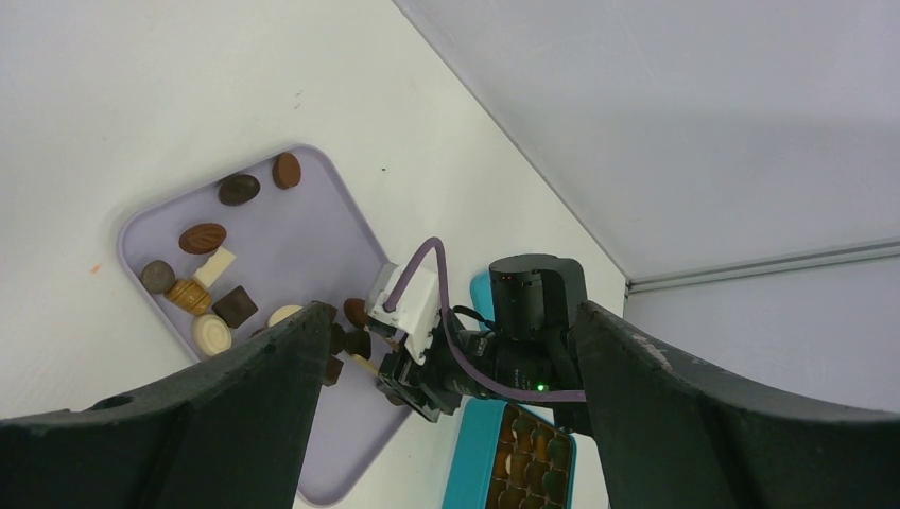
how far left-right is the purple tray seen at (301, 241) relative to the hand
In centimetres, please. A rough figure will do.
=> left 15
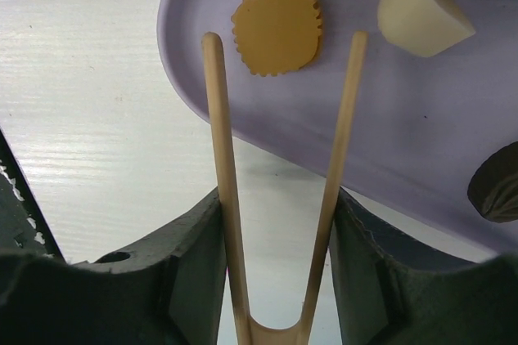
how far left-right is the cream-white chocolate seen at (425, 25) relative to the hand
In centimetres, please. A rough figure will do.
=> right 4
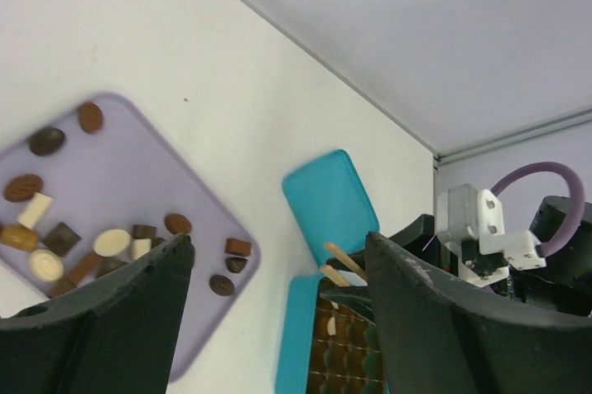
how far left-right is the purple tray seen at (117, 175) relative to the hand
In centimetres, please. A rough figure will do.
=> left 19
